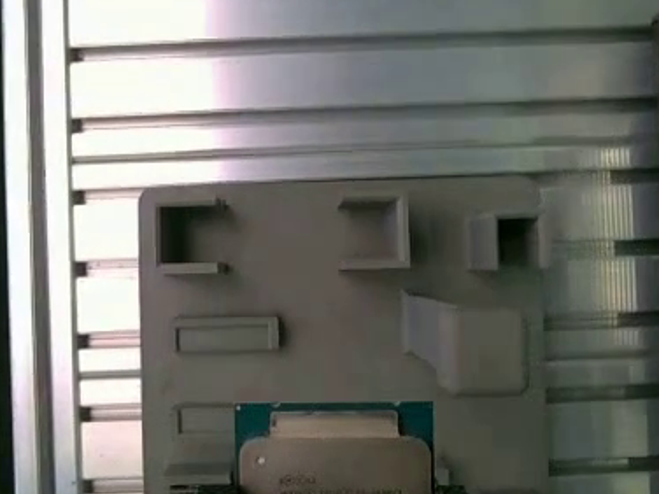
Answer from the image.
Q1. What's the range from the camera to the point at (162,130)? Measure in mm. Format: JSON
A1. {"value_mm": 382}

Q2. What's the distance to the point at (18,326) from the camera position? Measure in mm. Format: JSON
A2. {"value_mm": 374}

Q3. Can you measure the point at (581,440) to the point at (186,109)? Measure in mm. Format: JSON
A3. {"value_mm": 284}

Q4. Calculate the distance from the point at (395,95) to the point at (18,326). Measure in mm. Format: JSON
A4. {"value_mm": 244}

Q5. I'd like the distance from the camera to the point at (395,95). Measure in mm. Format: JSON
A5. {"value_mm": 388}

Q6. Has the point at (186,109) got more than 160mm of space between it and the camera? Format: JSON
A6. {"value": true}

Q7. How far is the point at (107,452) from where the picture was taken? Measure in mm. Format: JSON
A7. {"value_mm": 376}

